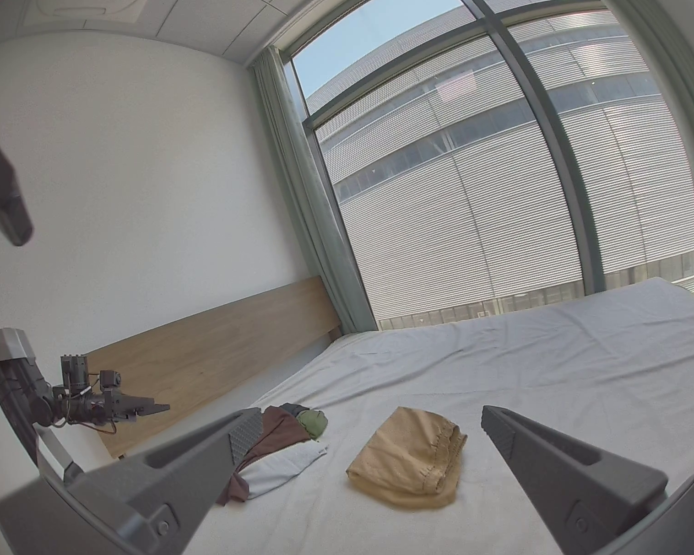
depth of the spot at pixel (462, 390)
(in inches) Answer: About 24.5 inches
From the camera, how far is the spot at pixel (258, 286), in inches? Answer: About 54.5 inches
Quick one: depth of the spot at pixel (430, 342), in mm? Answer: About 1068 millimeters
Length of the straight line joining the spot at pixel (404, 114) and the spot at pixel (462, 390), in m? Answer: About 1.553 meters
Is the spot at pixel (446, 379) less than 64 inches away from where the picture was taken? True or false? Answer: True
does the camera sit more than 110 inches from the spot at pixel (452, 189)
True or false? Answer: False
